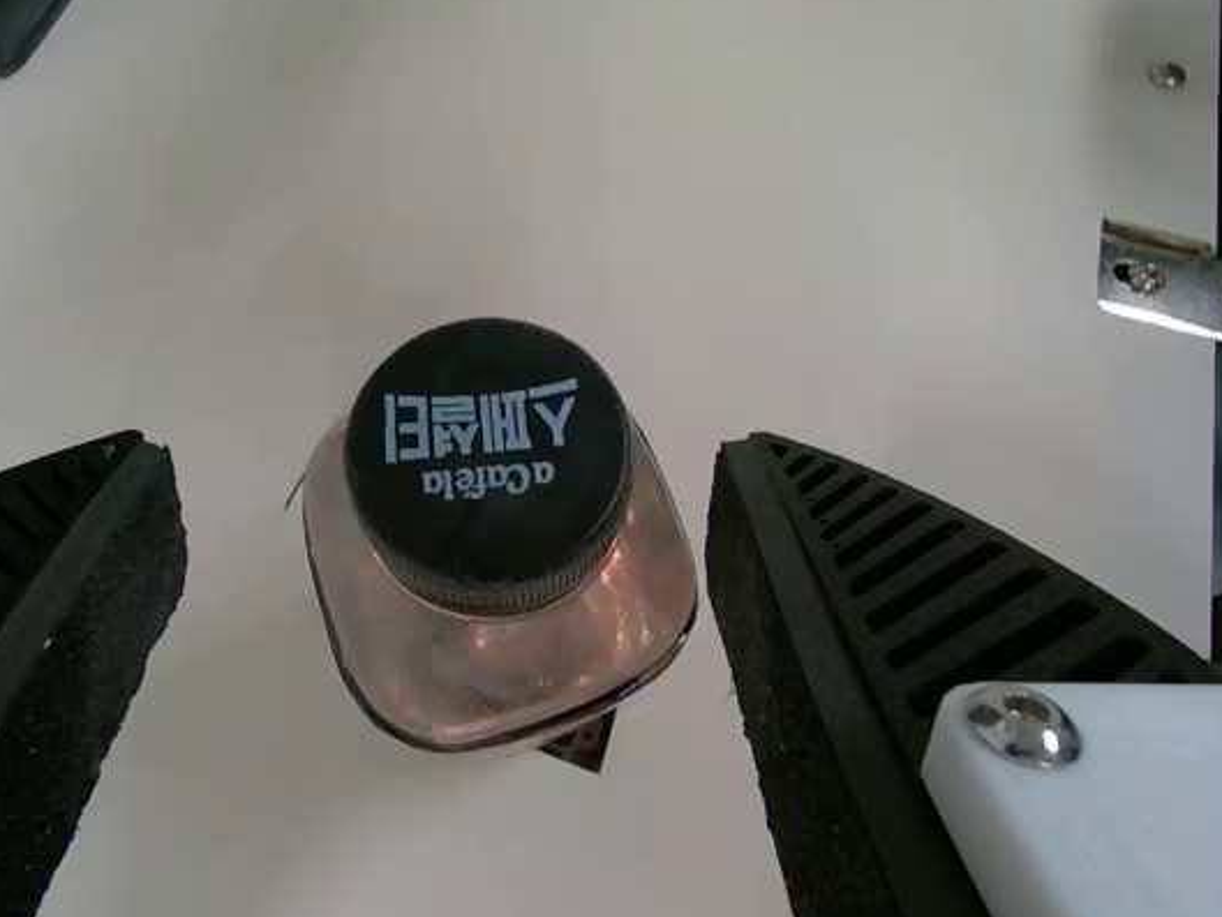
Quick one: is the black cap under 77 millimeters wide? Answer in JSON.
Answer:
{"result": true}
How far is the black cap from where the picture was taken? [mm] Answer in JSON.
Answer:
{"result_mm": 121}
